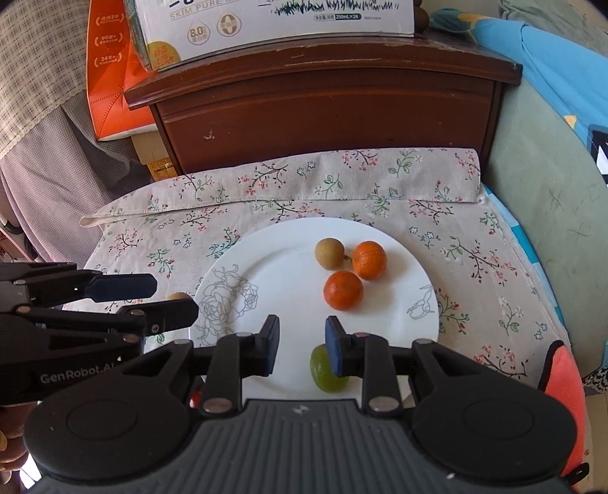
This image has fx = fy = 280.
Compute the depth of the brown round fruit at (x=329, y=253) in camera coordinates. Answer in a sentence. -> From the viewpoint of this photo, the brown round fruit at (x=329, y=253) is 9.6 inches away.
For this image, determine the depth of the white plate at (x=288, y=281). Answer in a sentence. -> Looking through the camera, the white plate at (x=288, y=281) is about 10.0 inches away.
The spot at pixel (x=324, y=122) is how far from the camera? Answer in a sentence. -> The camera sees the spot at pixel (x=324, y=122) at a depth of 12.3 inches.
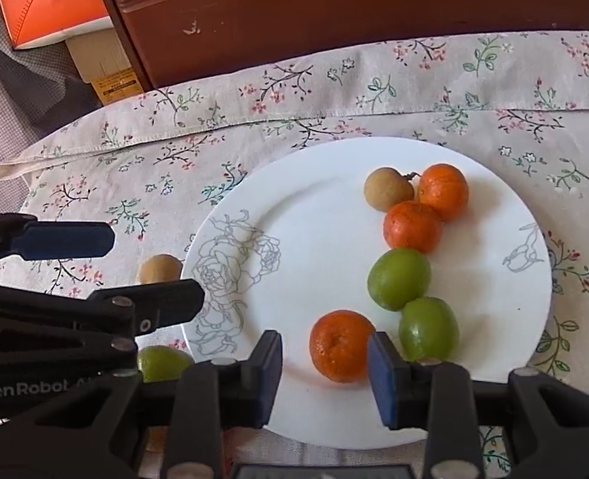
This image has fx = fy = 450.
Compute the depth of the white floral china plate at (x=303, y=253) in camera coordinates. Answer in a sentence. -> From the viewpoint of this photo, the white floral china plate at (x=303, y=253) is 10.5 inches away.
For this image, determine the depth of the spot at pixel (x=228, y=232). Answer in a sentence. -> Looking through the camera, the spot at pixel (x=228, y=232) is about 10.9 inches away.
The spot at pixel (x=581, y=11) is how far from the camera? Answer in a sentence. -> The camera sees the spot at pixel (x=581, y=11) at a depth of 11.8 inches.
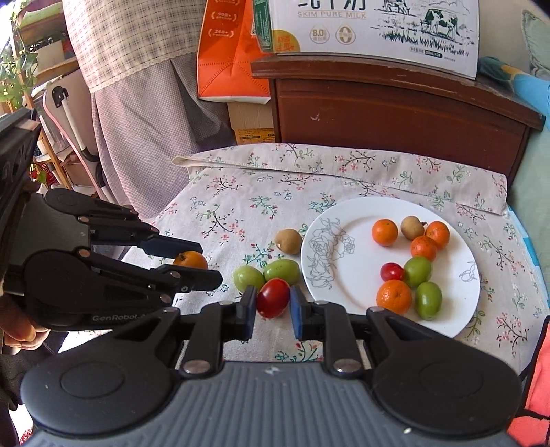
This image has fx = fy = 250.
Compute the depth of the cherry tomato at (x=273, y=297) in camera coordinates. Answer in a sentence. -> From the viewpoint of this photo, the cherry tomato at (x=273, y=297) is 5.4 inches away.
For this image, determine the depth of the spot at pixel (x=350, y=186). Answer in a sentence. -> Looking through the camera, the spot at pixel (x=350, y=186) is about 14.4 inches away.
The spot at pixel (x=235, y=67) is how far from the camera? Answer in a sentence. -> The camera sees the spot at pixel (x=235, y=67) at a depth of 17.2 inches.
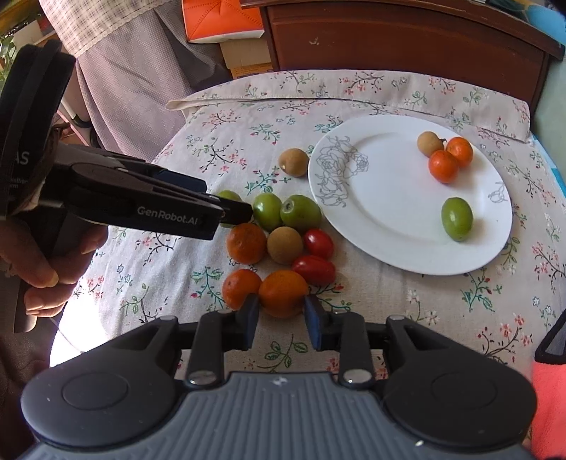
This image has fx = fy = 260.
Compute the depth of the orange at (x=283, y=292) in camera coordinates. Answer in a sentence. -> From the viewpoint of this photo, the orange at (x=283, y=292) is 5.7 inches away.
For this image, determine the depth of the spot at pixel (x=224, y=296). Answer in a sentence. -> Looking through the camera, the spot at pixel (x=224, y=296) is about 6.5 inches away.
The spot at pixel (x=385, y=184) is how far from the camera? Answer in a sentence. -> The camera sees the spot at pixel (x=385, y=184) at a depth of 8.9 inches.
